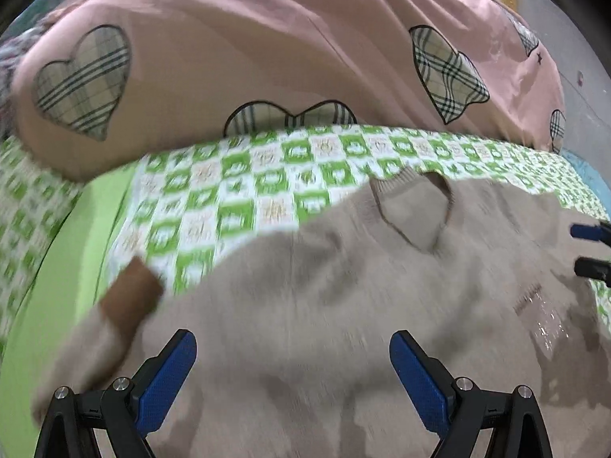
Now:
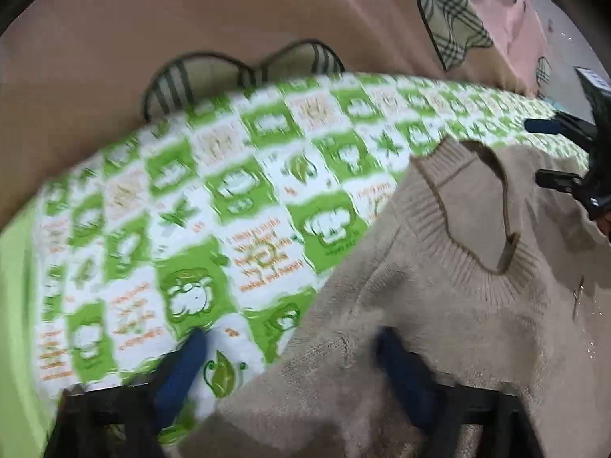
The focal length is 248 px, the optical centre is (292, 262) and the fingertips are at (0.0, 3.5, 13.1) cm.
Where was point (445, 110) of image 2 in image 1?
[427, 153]
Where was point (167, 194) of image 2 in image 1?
[231, 177]
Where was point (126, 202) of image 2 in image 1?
[205, 177]
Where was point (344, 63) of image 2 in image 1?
[357, 117]
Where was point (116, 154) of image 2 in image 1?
[203, 150]
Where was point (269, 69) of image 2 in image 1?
[305, 117]
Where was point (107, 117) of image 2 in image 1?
[200, 125]
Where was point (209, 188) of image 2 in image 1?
[255, 178]
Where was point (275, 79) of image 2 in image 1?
[308, 124]
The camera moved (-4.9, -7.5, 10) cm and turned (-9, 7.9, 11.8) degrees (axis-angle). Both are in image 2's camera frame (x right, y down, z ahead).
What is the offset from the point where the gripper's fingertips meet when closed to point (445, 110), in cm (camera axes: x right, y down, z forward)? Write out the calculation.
In image 1: (427, 153)
Lens distortion: too large to triangulate
Depth by eye ≈ 18.5 cm
Right of the camera ≈ 16.1 cm
Down from the camera ≈ -16.0 cm
Offset = (right, down, depth) − fingertips = (16.1, -16.0, 18.5) − (0.0, 3.5, 13.1) = (16.1, -19.5, 5.4) cm
Is that point where the fingertips would close? no
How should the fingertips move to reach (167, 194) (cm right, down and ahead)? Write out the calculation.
In image 1: (231, 177)
Lens distortion: noticeable, but triangulation still works here
Without the rotation = (231, 177) rotated by (9, -7.9, -11.8) degrees = (165, 145)
Disparity in y = 145 − 194 = -49 px
Pixels from centre = 145 − 262 = -117 px
Depth = (focal length × move down − pixels from centre × move ahead) / disparity = (248 × (-7.5) − (-117) × 10) / (-49) = (-1860 − (-1170)) / (-49) = -690 / (-49) = 14.1 cm
Right of the camera ≈ -8.0 cm
Down from the camera ≈ -4.4 cm
Offset = (right, down, depth) − fingertips = (-8.0, -4.4, 14.1) − (0.0, 3.5, 13.1) = (-8.0, -7.9, 1.0) cm
Is that point where the fingertips would close? no
